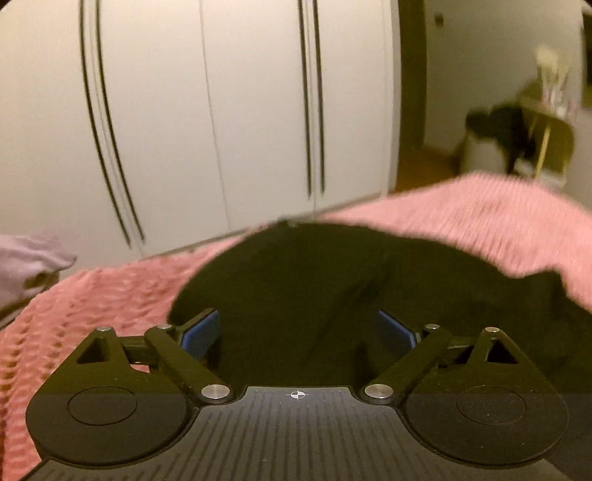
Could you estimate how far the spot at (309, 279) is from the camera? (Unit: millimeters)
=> about 210 millimeters
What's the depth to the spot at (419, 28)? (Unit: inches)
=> about 67.2 inches
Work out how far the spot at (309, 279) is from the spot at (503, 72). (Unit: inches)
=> about 85.4 inches
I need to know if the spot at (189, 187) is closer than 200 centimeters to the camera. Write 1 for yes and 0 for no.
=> 1
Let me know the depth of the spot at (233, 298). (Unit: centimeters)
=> about 20.2 centimeters
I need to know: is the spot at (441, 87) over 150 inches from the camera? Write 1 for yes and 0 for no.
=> 0
